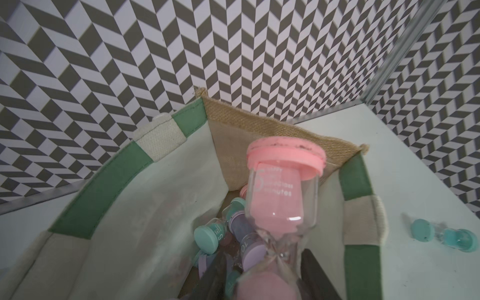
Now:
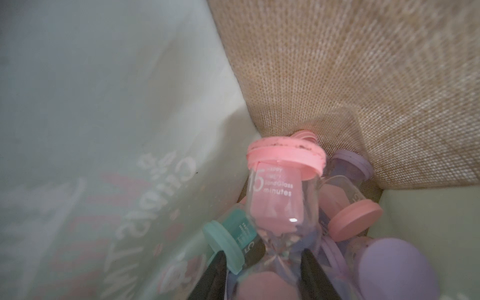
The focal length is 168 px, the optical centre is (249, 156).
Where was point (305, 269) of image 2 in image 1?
on the gripper
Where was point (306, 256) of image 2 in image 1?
on the gripper
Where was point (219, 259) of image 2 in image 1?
on the gripper
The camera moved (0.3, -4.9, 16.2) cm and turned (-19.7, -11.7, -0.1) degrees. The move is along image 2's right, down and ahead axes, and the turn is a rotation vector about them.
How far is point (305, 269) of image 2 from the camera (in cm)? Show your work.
In image 1: it moves with the camera, so can't triangulate
Estimated depth ≈ 7.7 cm
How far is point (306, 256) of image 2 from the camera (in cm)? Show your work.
In image 1: it moves with the camera, so can't triangulate
Estimated depth ≈ 8.3 cm
